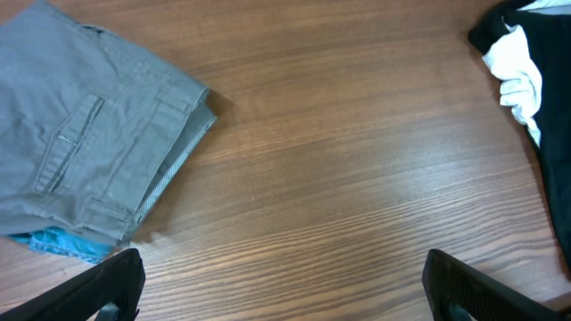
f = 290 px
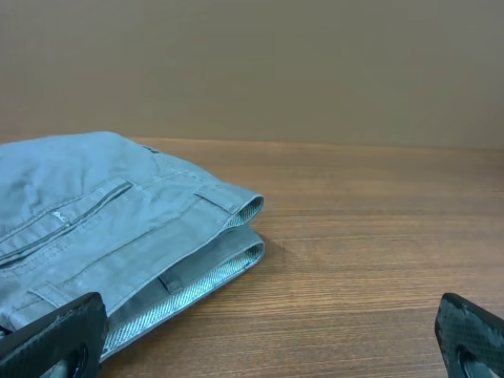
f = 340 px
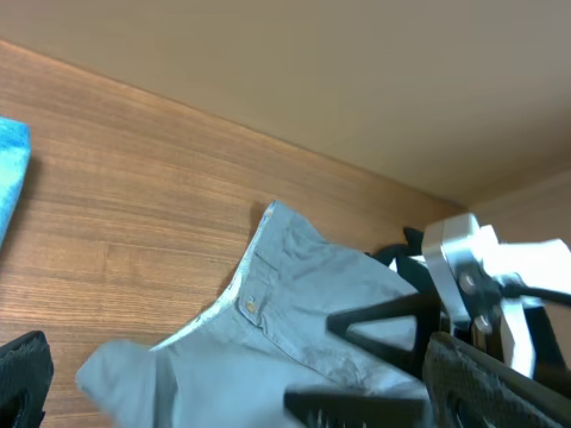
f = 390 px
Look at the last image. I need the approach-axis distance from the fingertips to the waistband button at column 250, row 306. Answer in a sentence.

The forward offset of the waistband button at column 250, row 306 from the gripper's fingertips along the gripper's pointing direction is 34.4 cm.

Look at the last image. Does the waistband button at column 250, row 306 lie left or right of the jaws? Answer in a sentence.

The side of the gripper that the waistband button at column 250, row 306 is on is the right.

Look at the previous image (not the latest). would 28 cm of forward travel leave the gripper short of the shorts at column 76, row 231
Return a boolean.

False

